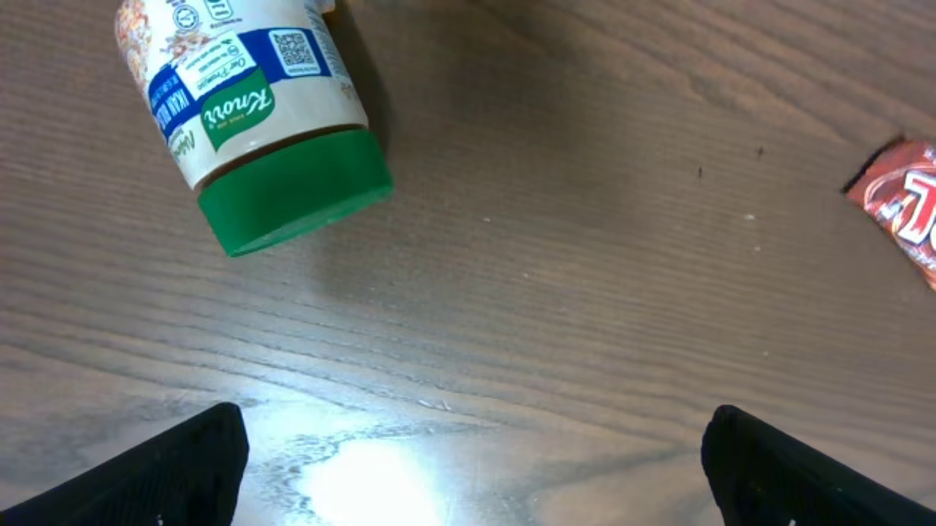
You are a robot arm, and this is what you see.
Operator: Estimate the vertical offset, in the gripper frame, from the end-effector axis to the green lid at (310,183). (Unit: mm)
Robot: 28mm up.
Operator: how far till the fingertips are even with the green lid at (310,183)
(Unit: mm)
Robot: 77mm.
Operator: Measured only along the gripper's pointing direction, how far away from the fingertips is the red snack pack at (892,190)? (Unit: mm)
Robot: 178mm.
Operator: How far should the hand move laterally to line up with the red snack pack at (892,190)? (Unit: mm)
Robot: 230mm right.
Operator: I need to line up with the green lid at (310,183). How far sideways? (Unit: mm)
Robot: 51mm left.
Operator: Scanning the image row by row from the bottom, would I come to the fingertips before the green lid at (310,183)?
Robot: Yes.
